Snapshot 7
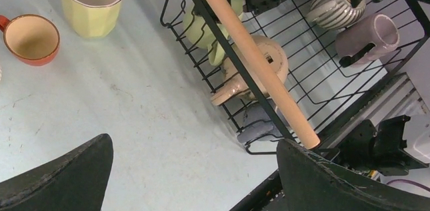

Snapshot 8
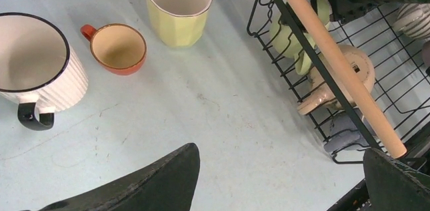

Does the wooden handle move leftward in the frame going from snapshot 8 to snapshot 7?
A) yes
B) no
A) yes
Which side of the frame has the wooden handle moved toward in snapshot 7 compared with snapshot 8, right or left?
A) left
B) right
A) left
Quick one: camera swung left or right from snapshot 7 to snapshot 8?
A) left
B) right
A) left
